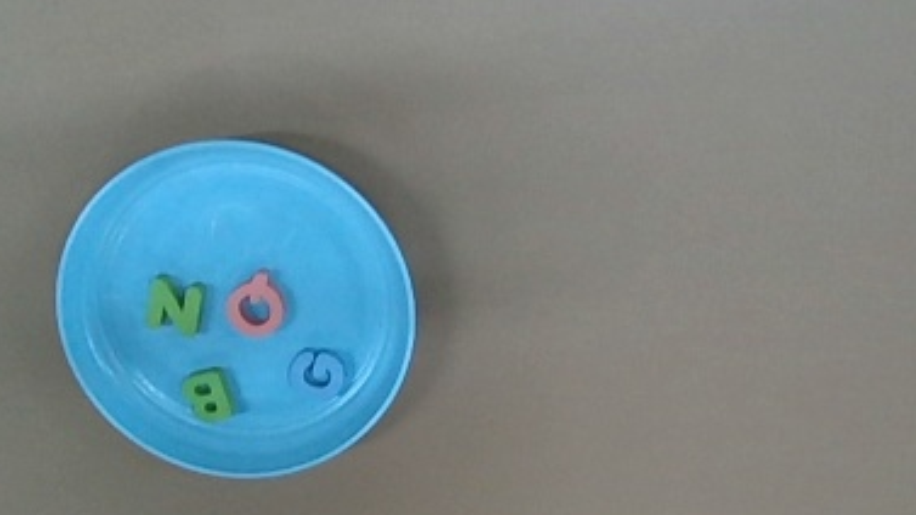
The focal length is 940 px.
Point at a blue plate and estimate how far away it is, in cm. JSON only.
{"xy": [236, 312], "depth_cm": 53.4}
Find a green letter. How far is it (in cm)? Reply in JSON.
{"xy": [166, 304], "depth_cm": 53.3}
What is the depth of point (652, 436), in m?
0.574
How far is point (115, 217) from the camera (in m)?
0.517
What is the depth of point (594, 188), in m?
0.533
